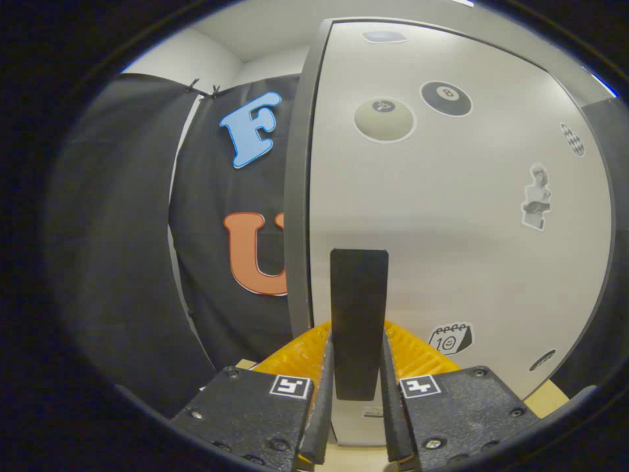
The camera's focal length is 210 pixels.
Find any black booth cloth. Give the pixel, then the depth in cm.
(216, 262), 72.7 cm
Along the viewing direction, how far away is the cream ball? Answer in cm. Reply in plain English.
The z-distance from the camera to the cream ball is 13.2 cm.
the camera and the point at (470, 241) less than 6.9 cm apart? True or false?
False.
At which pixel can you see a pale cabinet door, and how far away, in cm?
(452, 216), 12.1 cm
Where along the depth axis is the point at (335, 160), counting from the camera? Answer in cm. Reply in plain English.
Looking through the camera, the point at (335, 160) is about 14.4 cm away.
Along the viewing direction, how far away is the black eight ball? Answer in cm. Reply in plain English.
The depth of the black eight ball is 11.6 cm.
